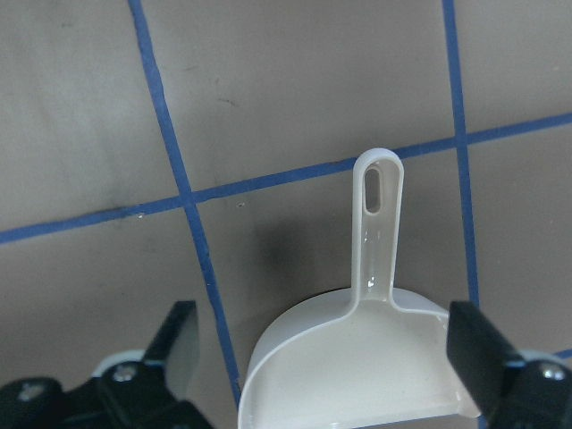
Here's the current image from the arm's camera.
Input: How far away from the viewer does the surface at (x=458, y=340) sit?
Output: 134 millimeters
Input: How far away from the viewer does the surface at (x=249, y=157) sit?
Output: 338 millimeters
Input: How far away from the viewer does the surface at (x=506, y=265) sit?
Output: 384 millimeters
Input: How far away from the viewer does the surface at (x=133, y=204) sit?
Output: 335 millimeters
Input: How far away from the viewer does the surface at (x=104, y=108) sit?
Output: 320 millimeters
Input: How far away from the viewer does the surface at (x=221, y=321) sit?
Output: 362 millimeters
